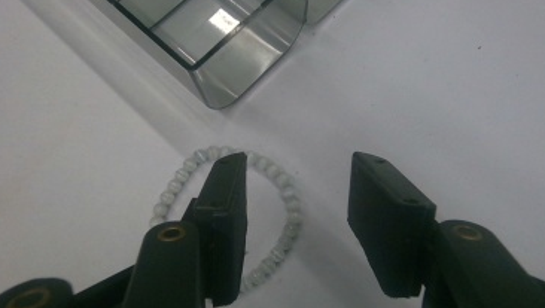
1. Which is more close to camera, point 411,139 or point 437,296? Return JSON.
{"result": "point 437,296"}
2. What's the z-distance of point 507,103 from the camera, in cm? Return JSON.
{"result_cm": 15.2}
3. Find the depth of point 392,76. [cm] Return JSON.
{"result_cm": 15.6}
